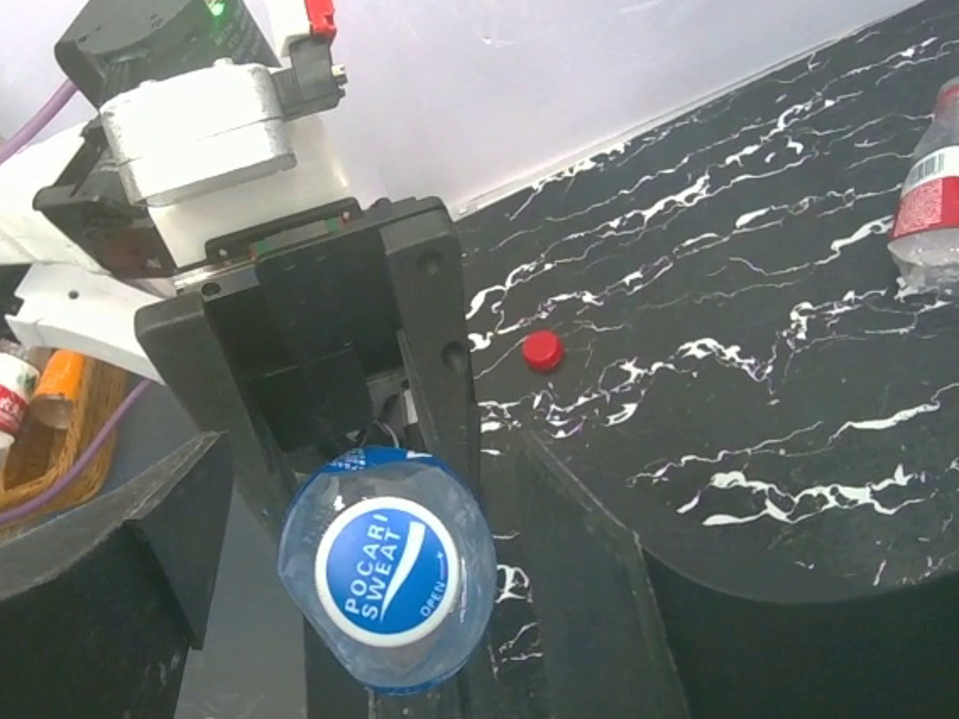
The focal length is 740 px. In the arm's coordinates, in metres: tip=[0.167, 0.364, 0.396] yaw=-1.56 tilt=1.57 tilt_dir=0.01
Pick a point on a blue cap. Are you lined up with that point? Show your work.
Blue cap: pixel (388, 576)
Where the gripper would land if lowered straight down: (457, 529)
Offset right in the picture ≈ -0.008 m
Offset up in the picture ≈ -0.018 m
Picture right, in the arm's axes = (cos(yaw), sin(yaw)) = (cos(-1.56), sin(-1.56)) = (0.011, -1.000)
Picture up, in the arm's axes = (-sin(yaw), cos(yaw)) = (1.000, 0.011)
Move = offset right × picture right + offset up × picture up = -0.008 × (0.011, -1.000) + (-0.018) × (1.000, 0.011) = (-0.018, 0.008) m
Target = tip + move = (0.167, 0.364) + (-0.018, 0.008) = (0.149, 0.372) m
Length of the move = √((-0.018)² + 0.008²) = 0.01970 m
Lined up (within 0.02 m)? 0.01970 < 0.02, so yes
